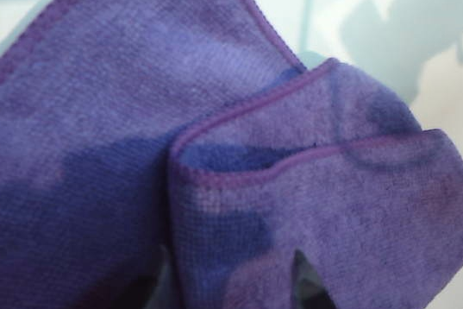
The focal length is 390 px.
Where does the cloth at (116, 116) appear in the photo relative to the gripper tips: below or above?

above

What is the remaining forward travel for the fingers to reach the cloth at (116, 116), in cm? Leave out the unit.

3.5

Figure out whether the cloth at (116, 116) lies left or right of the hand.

left

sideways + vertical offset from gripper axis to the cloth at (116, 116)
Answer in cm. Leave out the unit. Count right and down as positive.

(-3.6, -2.1)

